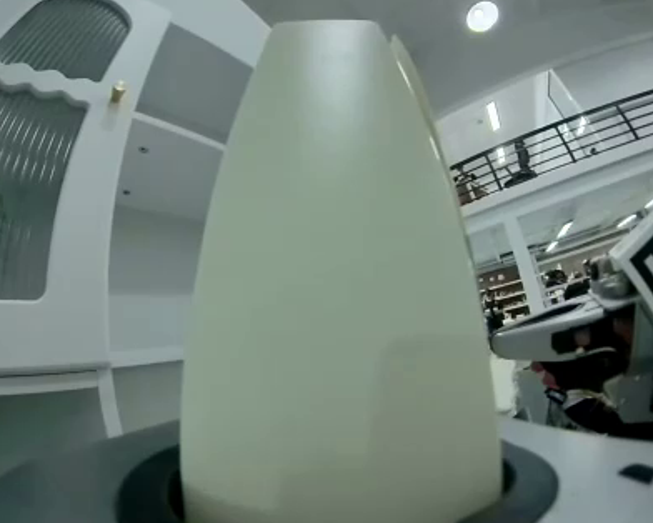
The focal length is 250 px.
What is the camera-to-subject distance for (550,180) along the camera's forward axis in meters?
2.875

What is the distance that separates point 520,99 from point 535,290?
3.459 m

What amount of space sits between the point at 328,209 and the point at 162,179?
1.582 ft

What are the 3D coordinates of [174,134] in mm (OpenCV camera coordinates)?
(-230, -194, 331)

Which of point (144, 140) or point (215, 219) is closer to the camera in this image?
point (215, 219)

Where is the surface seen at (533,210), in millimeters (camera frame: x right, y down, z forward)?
(3184, -835, 3166)

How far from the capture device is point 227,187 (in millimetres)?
74

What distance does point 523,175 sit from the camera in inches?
139.24

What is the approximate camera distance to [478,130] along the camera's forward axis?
4146 millimetres

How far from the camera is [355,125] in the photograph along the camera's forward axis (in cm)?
8.0

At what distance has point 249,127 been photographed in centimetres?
8.6

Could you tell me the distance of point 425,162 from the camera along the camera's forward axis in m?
0.072

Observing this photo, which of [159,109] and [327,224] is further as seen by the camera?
[159,109]

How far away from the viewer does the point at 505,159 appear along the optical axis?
151.01 inches

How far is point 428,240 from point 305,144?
50mm

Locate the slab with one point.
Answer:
[337,352]

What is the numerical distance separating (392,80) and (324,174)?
5.9 cm

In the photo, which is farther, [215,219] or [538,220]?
[538,220]
